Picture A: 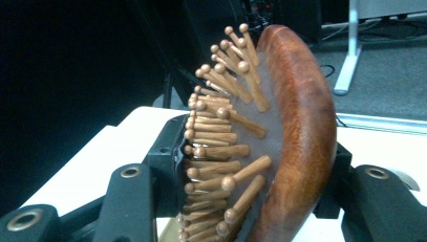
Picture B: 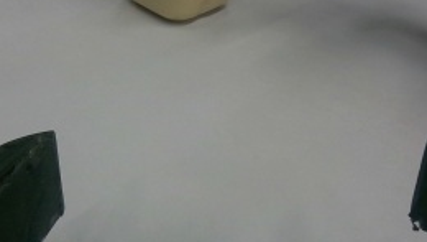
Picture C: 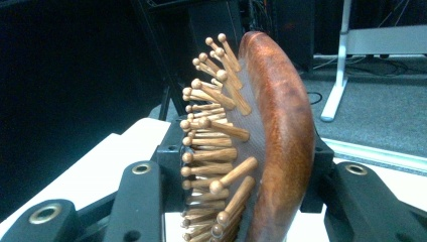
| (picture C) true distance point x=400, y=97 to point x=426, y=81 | 9.6 inches |
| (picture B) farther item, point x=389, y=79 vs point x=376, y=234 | point x=389, y=79 |
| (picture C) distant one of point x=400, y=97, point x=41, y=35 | point x=400, y=97 |
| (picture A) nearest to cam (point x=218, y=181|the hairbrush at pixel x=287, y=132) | the hairbrush at pixel x=287, y=132 |
